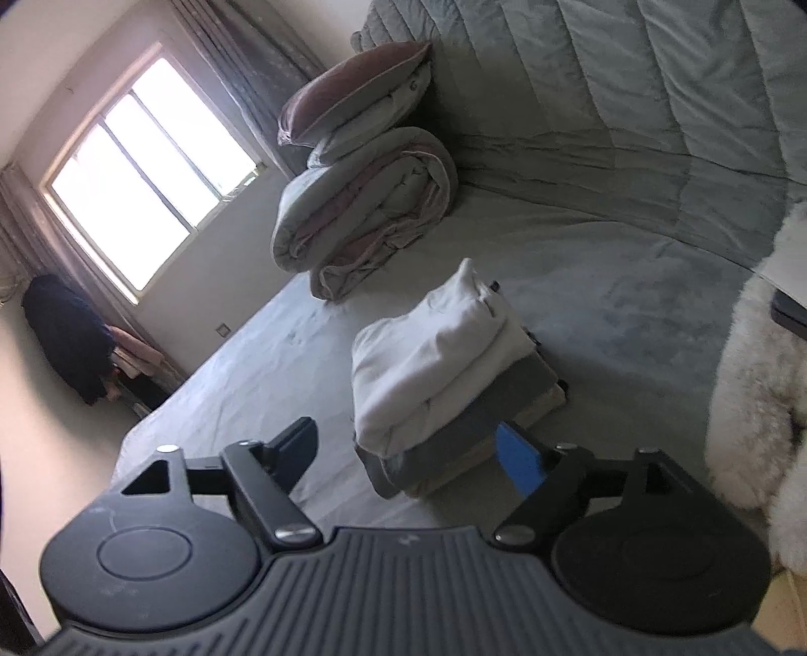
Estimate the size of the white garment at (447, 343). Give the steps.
Real span: about 15.0 cm
Endpoints: (355, 415), (504, 299)
Span in the image = sqrt((504 - 355)^2 + (415 - 299)^2) = 189 px
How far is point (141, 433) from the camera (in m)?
1.29
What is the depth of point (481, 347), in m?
0.27
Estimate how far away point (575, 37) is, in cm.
34.2
